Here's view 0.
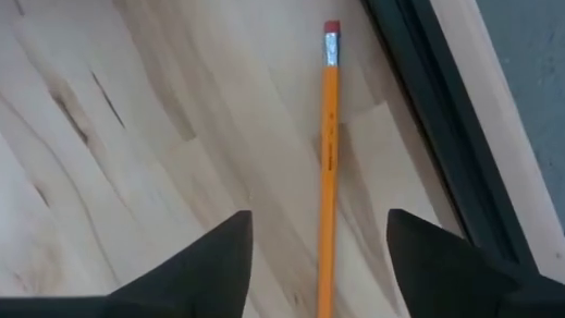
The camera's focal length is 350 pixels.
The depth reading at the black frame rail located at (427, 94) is 15 cm.
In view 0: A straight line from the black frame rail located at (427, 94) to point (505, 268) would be 10 cm long.
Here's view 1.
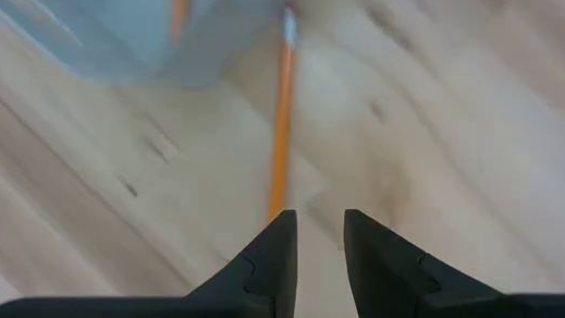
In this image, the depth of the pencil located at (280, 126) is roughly 19 cm.
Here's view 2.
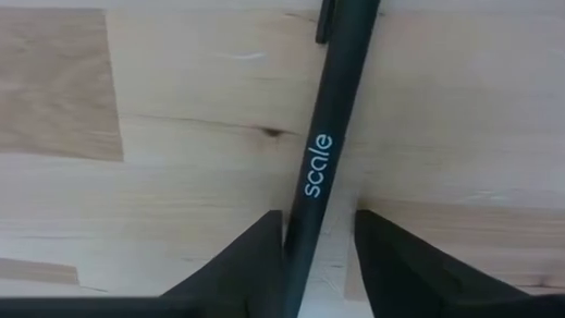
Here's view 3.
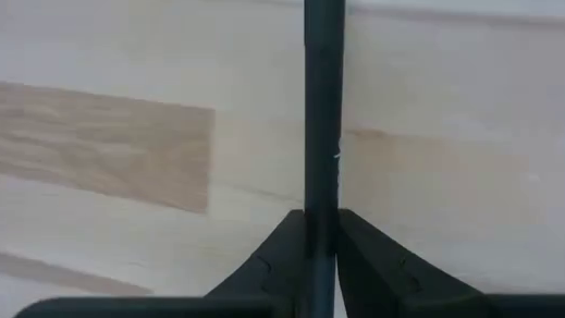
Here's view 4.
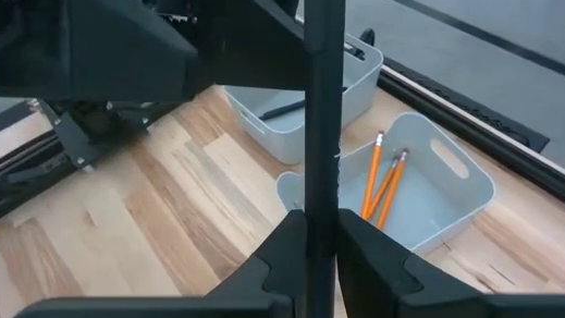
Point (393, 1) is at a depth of 222 cm.
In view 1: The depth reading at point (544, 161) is 18 cm.
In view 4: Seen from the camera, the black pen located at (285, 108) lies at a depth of 54 cm.
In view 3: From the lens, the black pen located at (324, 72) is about 9 cm away.
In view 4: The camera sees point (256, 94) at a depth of 53 cm.
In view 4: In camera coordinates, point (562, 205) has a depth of 41 cm.
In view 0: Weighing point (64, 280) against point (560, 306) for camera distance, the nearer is point (560, 306).
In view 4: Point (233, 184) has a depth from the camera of 48 cm.
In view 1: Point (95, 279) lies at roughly 21 cm from the camera.
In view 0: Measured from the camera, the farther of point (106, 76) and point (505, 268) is point (106, 76).
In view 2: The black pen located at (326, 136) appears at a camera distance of 8 cm.
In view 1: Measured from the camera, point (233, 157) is 20 cm away.
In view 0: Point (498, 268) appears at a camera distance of 7 cm.
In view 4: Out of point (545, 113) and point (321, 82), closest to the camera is point (321, 82).
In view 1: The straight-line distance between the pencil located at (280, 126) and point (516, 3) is 14 cm.
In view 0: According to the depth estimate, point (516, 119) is 17 cm from the camera.
